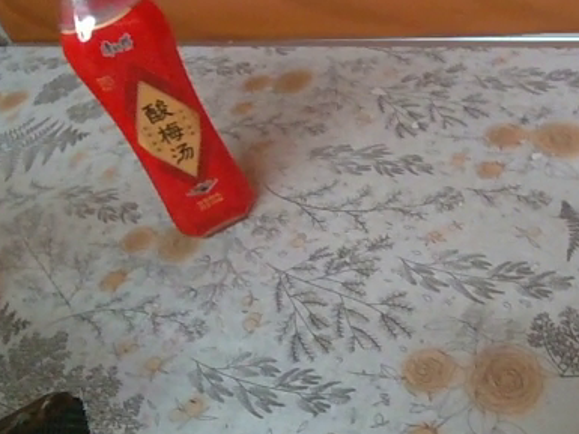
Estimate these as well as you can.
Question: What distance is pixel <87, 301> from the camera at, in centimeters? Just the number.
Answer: 44.2

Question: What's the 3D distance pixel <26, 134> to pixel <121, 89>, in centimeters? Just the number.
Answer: 34.2

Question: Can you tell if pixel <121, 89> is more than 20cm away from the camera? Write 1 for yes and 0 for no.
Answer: 1

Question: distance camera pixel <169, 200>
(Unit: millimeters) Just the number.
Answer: 421

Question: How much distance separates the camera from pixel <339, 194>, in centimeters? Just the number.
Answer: 43.6

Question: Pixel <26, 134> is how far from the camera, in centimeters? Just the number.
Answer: 64.9

